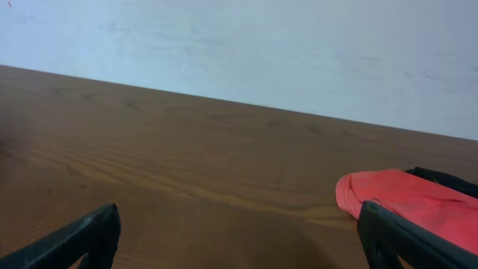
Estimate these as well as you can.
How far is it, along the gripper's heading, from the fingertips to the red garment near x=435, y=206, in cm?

17.2 centimetres

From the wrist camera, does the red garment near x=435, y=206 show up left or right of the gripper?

right

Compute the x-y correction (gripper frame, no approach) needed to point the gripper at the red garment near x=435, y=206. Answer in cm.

right: 25.5 centimetres, down: 14.3 centimetres

